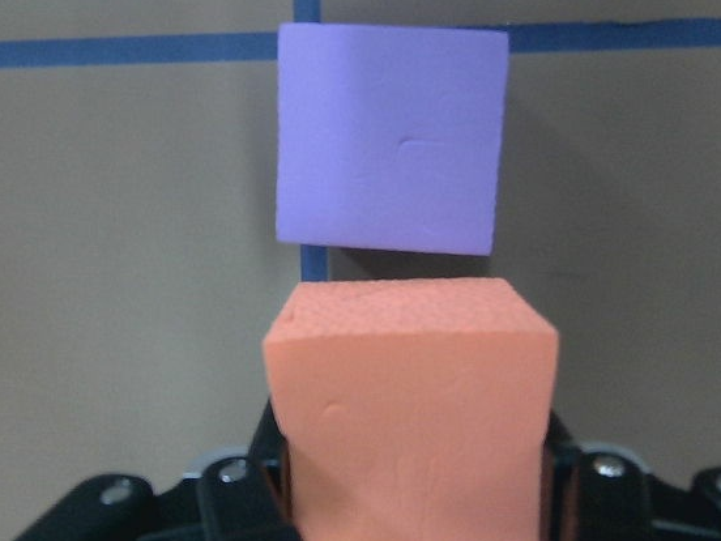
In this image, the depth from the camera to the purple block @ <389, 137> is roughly 158 millimeters.
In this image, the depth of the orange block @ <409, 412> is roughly 121 millimeters.
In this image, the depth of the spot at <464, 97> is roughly 155 millimeters.
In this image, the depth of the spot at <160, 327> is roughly 242 millimeters.
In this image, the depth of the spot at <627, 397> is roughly 234 millimeters.
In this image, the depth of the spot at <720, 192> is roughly 218 millimeters.
